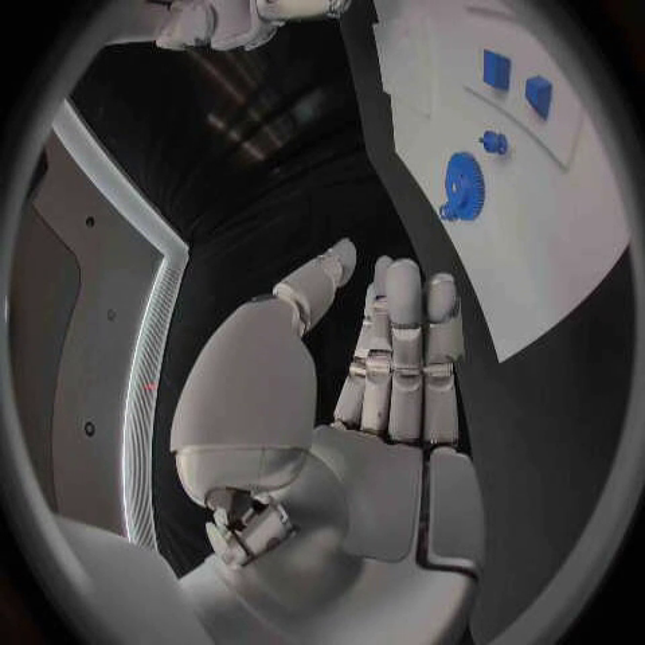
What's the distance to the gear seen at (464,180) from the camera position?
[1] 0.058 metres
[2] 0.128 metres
2
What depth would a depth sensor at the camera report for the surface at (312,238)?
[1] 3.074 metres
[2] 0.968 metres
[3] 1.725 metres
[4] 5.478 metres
2
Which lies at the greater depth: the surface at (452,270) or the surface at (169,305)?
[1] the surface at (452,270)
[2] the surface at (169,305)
2
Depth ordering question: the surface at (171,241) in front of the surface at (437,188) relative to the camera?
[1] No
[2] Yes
1
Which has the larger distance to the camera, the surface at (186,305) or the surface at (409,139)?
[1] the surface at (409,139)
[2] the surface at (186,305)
2
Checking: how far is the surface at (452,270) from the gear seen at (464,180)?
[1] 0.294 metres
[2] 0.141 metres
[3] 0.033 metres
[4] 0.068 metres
2
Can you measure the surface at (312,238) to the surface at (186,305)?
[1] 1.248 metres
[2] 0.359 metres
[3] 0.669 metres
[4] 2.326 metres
1
